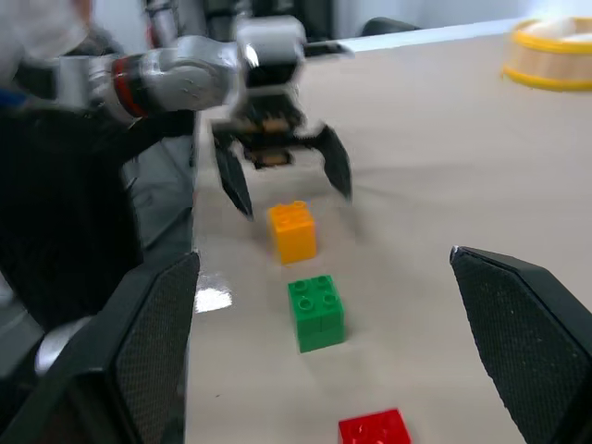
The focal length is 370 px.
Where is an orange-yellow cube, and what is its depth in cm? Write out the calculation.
Location: (290, 221)
Opposite edges: (287, 206), (301, 260)
Apparent span = sqrt((301 - 287)**2 + (260 - 206)**2) = 56 px
True span ~ 4.6 cm
Depth = focal length * true span / apparent span = 370 * 4.6 / 56 = 30.4 cm
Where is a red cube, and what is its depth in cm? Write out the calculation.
Location: (383, 427)
Opposite edges: (339, 426), (404, 426)
Apparent span = 404 - 339 = 65 px
True span ~ 3.1 cm
Depth = focal length * true span / apparent span = 370 * 3.1 / 65 = 17.6 cm
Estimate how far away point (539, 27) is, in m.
0.563
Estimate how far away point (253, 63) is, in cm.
25.5
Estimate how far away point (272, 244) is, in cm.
32.3
